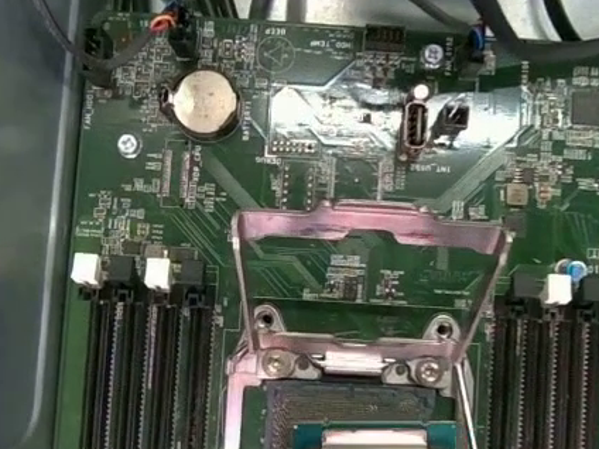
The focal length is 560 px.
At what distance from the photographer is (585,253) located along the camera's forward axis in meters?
0.173

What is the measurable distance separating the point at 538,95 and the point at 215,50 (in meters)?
0.106

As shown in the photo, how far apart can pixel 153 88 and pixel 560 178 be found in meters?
0.134

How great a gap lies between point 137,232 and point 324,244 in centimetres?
5.9

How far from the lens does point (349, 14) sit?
200 millimetres

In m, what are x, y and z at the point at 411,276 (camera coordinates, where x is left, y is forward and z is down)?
(-0.036, 0.175, 0.016)

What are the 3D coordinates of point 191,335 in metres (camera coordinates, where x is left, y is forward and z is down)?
(0.033, 0.173, 0.034)

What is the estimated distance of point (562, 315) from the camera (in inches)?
6.37

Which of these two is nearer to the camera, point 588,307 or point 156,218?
point 588,307

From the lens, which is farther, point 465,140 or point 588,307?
point 465,140

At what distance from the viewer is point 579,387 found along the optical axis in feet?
0.535

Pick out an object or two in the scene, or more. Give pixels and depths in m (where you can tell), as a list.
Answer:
- round silver coin battery (206, 105): 0.178 m
- hinged metal load plate (373, 228)

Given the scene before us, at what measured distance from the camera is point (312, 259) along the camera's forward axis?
177mm

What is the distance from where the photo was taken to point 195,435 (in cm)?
17.0

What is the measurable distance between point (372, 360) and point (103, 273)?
0.083 meters

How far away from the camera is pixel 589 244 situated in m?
0.173

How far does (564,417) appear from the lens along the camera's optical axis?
163mm
